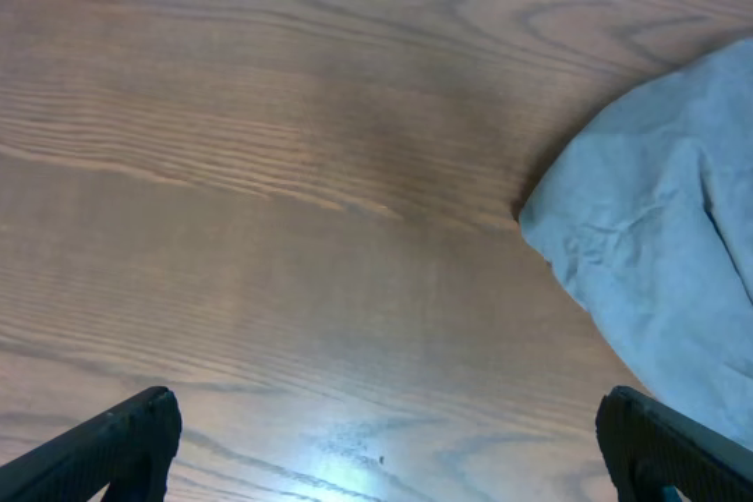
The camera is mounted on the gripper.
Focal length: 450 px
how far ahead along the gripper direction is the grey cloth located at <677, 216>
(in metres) about 0.297 m
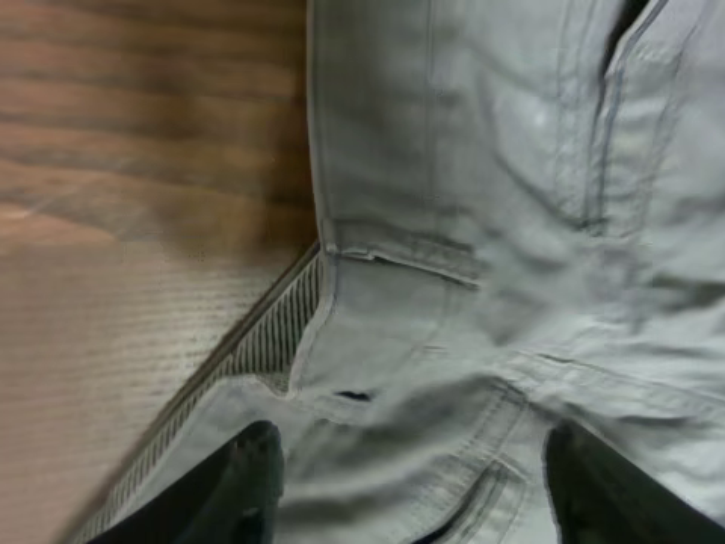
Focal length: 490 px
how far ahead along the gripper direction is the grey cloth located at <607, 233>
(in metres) about 0.114 m
